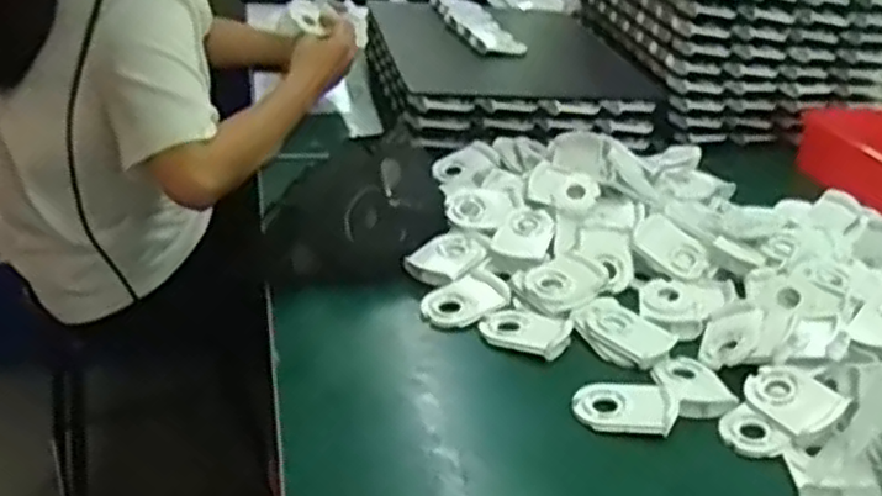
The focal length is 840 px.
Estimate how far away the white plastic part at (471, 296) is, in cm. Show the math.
Opposite edges: (424, 321), (505, 283)
True size ≈ 8.7 cm
Size in the image = √((505 - 424)² + (321 - 283)²) = 89 px
Depth = focal length · true size / size in the image = 840 · 8.7 / 89 = 82.1 cm
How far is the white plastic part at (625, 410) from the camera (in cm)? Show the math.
Opposite edges: (570, 407), (679, 411)
True size ≈ 8.9 cm
Size in the image = √((679 - 570)² + (411 - 407)²) = 109 px
Depth = focal length · true size / size in the image = 840 · 8.9 / 109 = 68.6 cm
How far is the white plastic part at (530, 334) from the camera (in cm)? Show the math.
Opposite edges: (480, 321), (570, 342)
True size ≈ 8.6 cm
Size in the image = √((570 - 480)² + (342 - 321)²) = 92 px
Depth = focal length · true size / size in the image = 840 · 8.6 / 92 = 78.5 cm
